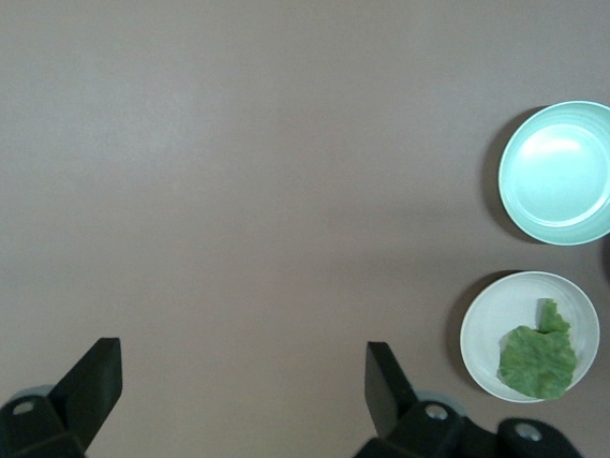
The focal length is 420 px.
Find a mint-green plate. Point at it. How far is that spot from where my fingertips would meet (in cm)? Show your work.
Where the fingertips would meet: pixel (244, 362), depth: about 16.4 cm
Mint-green plate: pixel (553, 178), depth: about 58.3 cm
Forward = object depth - fingertip depth = 58.3 - 16.4 = 41.9 cm
Right of the fingertips: about 41.1 cm
Down from the fingertips: about -10.0 cm
Total distance = sqrt(forward^2 + right^2 + down^2) = sqrt(41.9^2 + 41.1^2 + (-10.0)^2) = 59.5 cm
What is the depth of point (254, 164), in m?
0.592
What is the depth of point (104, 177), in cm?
59.7
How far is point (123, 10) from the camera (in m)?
0.569
